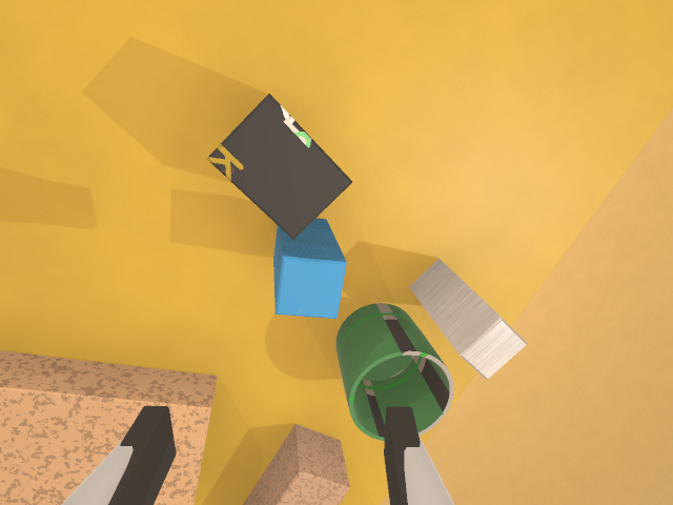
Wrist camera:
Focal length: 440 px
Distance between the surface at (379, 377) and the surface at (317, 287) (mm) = 104
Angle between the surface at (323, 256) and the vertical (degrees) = 2
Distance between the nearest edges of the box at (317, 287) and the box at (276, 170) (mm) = 8
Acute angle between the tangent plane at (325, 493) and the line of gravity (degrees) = 90
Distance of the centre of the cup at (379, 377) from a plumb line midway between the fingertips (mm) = 76
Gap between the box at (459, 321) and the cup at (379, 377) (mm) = 10
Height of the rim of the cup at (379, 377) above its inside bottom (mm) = 43
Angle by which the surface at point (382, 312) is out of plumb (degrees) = 3
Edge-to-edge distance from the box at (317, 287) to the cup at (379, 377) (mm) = 33
